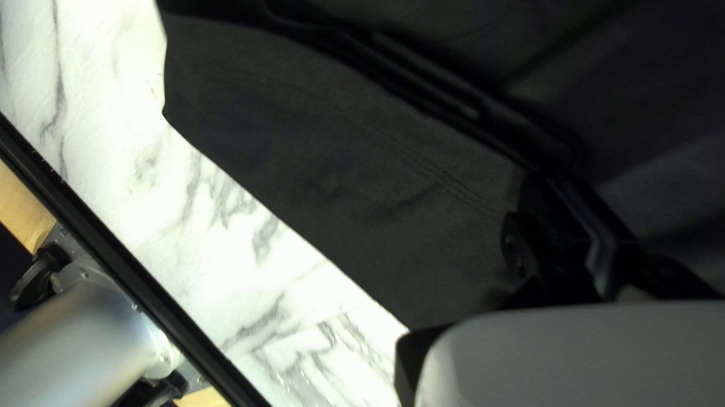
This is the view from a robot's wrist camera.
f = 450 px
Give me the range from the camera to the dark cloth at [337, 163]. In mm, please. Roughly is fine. 203 mm
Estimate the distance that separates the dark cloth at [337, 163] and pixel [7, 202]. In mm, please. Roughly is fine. 367 mm
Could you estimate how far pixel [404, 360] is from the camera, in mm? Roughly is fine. 101 mm
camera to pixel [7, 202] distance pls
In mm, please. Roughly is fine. 410 mm
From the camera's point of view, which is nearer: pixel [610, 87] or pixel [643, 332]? Pixel [643, 332]
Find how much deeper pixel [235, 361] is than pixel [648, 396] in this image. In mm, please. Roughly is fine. 288 mm
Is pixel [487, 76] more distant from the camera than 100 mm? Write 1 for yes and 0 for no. 1
